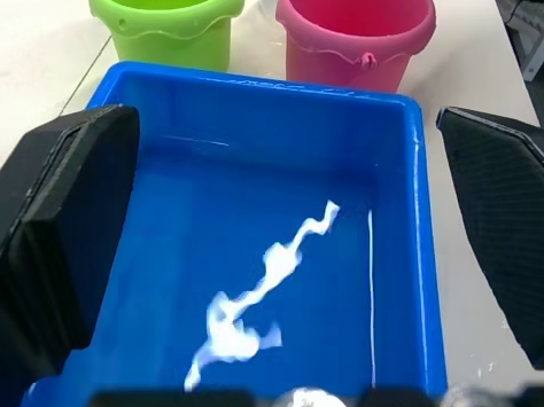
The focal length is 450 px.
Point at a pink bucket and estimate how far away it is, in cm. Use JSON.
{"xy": [355, 18], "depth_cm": 37.2}
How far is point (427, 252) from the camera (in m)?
0.206
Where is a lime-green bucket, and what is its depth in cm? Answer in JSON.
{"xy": [179, 26], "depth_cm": 30.4}
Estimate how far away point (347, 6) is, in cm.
36.7
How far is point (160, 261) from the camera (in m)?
0.265
